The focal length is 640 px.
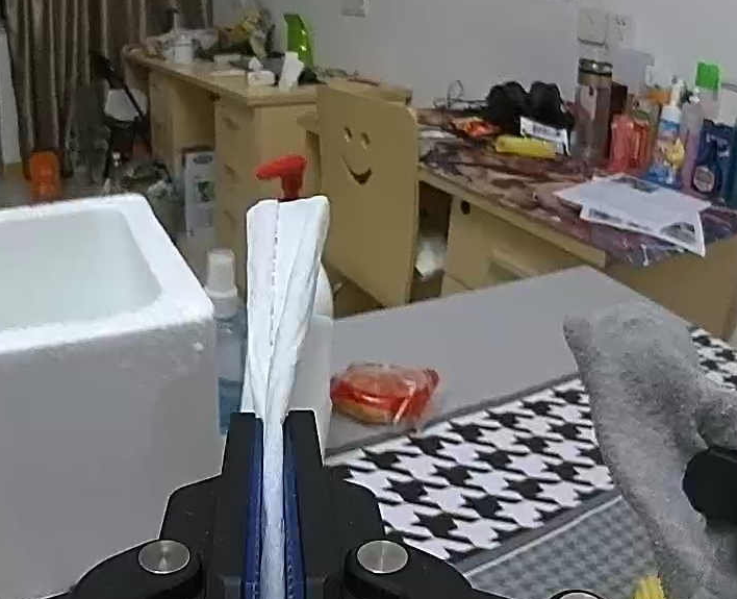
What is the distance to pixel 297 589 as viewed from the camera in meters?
0.078

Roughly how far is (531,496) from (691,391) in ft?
0.853

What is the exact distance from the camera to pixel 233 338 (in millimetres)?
406

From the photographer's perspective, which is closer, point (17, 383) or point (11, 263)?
point (17, 383)

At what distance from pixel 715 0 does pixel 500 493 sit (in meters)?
1.187

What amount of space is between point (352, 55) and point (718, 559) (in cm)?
237.4

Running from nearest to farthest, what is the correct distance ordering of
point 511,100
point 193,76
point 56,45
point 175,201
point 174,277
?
point 174,277 < point 511,100 < point 193,76 < point 175,201 < point 56,45

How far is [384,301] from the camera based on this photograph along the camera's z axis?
1.338 meters

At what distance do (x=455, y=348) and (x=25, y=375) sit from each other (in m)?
0.403

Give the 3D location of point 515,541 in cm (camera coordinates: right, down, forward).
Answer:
(9.3, 14.6, 36.5)

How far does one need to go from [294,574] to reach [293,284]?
7.3 centimetres

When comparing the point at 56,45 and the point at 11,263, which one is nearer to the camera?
the point at 11,263

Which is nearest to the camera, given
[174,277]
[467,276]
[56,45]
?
[174,277]

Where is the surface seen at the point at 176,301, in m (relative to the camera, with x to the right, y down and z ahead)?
(-0.080, 0.001, 0.261)

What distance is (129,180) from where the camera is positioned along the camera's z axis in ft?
7.964

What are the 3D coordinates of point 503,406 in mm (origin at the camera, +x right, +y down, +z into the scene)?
(107, 84, 491)

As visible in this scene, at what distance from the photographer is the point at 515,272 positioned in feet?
3.334

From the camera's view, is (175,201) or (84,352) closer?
(84,352)

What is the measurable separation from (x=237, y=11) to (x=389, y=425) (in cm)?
316.4

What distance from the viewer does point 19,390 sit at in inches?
8.79

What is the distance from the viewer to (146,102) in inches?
117.73

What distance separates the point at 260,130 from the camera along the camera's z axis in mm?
1787

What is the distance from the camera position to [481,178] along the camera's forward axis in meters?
1.080
